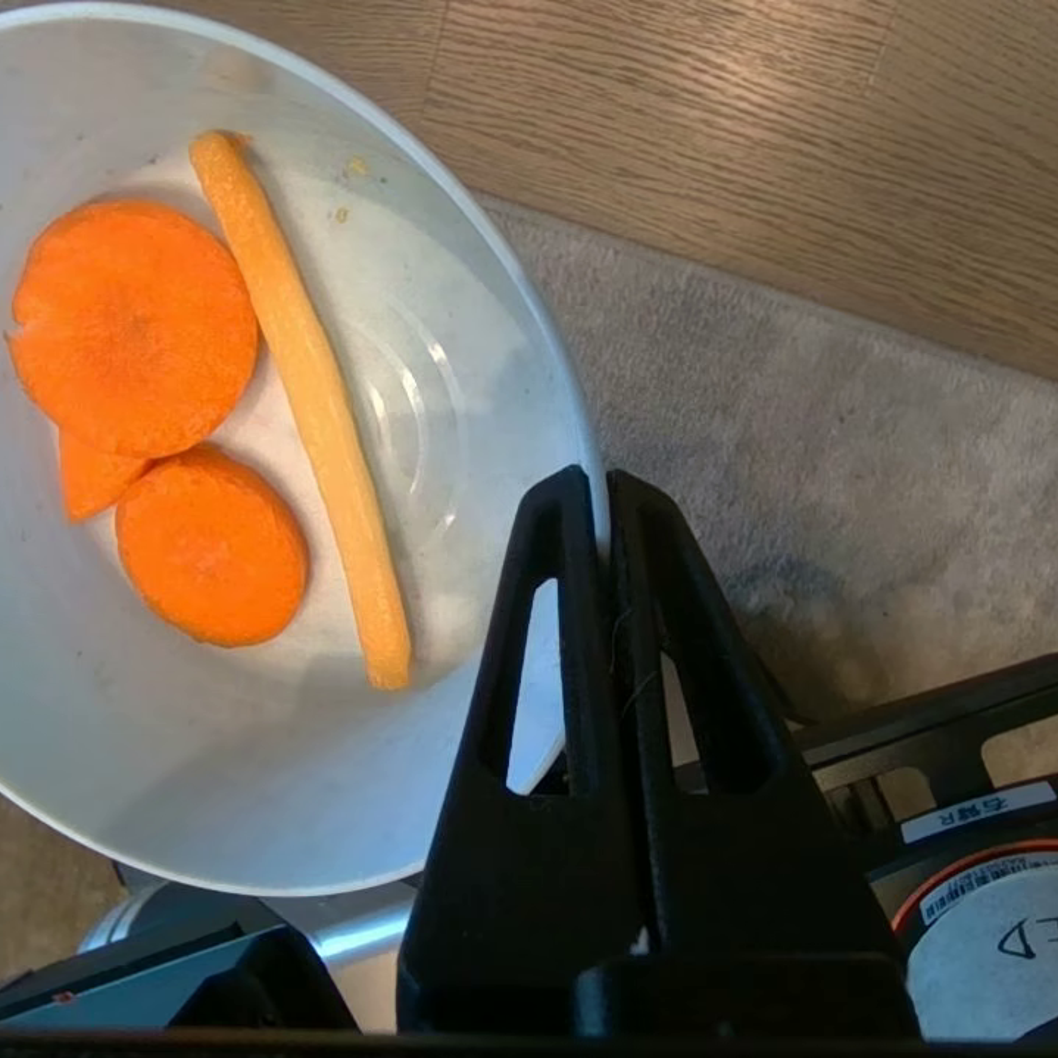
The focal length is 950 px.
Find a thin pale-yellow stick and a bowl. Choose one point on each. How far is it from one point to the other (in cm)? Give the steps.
Thin pale-yellow stick: pixel (259, 247), depth ~ 14.2 cm
Bowl: pixel (219, 762), depth ~ 16.2 cm
Gap across the image ~ 8.3 cm
Depth gap = 16.2 - 14.2 = 2.0 cm
Total distance = sqrt(gap across the image**2 + depth gap**2) = sqrt(8.3**2 + 2.0**2) = 8.5 cm
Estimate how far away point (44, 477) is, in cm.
16.2
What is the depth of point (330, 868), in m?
0.144
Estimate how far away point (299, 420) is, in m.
0.151
